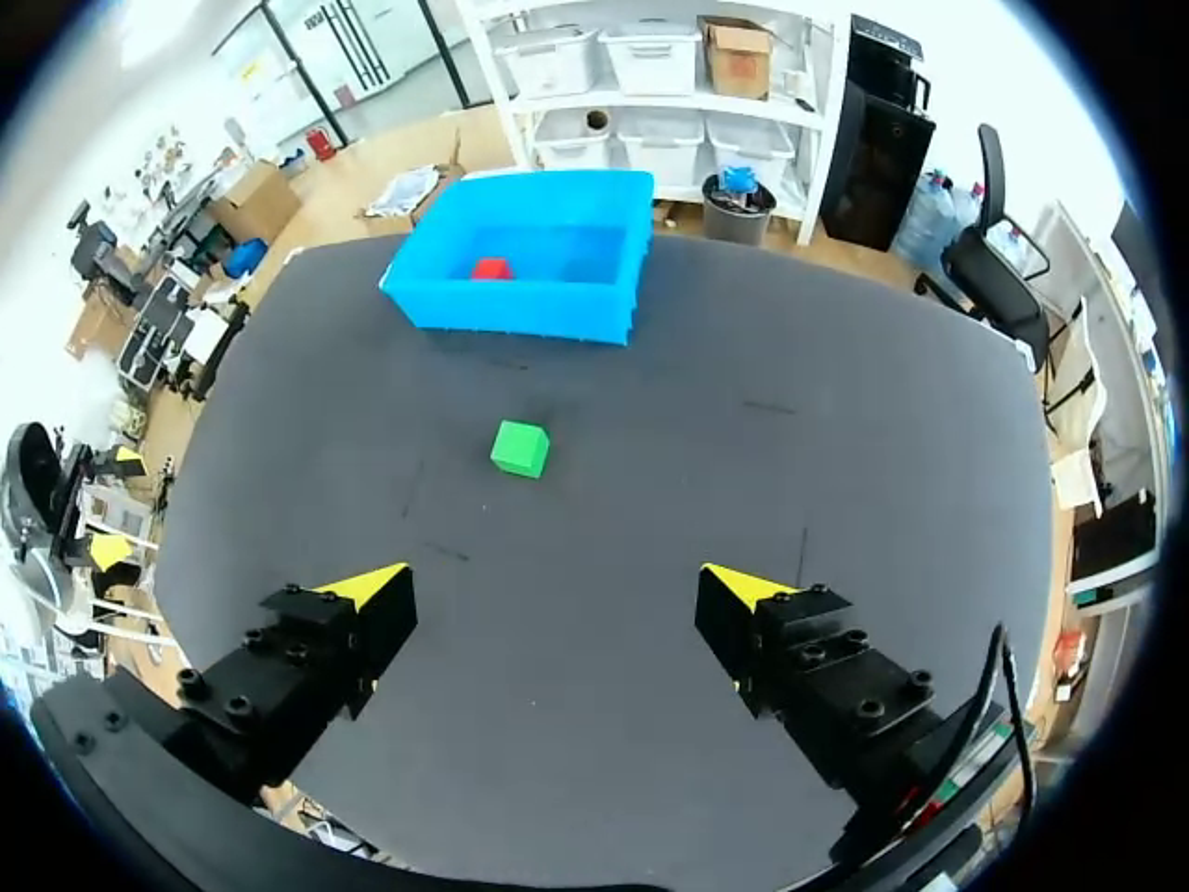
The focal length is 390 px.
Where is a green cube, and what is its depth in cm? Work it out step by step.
Position in the image: (522, 445)
Edges: (494, 441), (544, 455)
Size in pixels = √((544 − 494)² + (455 − 441)²) = 52 px
True size ≈ 3.6 cm
Depth = focal length × true size / size in pixels = 390 × 3.6 / 52 = 27.0 cm
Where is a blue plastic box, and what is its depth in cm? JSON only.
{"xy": [571, 231], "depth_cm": 38.0}
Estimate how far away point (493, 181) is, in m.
0.35
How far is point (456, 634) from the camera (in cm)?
25.1
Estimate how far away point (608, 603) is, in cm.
24.2
